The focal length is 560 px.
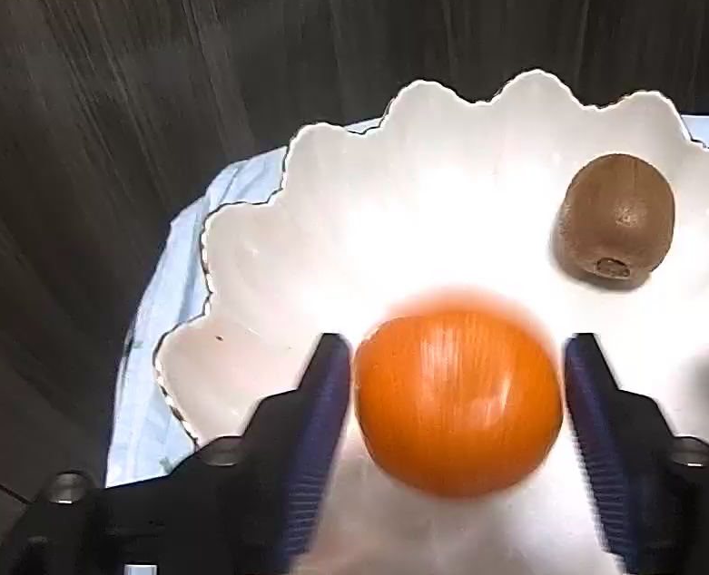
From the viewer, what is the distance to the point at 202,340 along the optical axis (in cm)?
20.1

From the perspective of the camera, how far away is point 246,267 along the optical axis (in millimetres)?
227

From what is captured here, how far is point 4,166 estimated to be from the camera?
1.051 feet

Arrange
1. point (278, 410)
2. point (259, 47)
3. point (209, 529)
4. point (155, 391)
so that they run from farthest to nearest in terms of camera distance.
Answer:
point (259, 47) → point (155, 391) → point (278, 410) → point (209, 529)

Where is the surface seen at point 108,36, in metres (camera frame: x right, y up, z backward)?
(-0.165, 0.151, -0.308)

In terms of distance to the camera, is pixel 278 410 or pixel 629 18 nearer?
pixel 278 410

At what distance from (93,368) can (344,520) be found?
1.212 feet

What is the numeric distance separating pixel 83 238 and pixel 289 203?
0.236 meters

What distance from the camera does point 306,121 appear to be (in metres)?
0.446

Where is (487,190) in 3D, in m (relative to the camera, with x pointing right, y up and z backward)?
(0.067, 0.049, -0.274)

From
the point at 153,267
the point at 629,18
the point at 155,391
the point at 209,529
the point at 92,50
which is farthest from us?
the point at 629,18

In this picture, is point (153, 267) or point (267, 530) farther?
point (153, 267)

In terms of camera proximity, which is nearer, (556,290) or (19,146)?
(556,290)

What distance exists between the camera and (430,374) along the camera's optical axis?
0.317 ft

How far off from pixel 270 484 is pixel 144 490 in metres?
0.023

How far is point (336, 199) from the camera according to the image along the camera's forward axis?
0.838ft

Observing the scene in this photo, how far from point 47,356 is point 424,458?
0.446 metres

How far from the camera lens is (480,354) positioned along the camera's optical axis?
0.317ft

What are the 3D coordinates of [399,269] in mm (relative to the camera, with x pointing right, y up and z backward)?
(22, 8, -269)

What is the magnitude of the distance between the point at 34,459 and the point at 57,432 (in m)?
0.052

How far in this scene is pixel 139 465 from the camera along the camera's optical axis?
0.228 meters

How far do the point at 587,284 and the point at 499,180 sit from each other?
69 millimetres

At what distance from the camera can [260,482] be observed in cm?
8.3
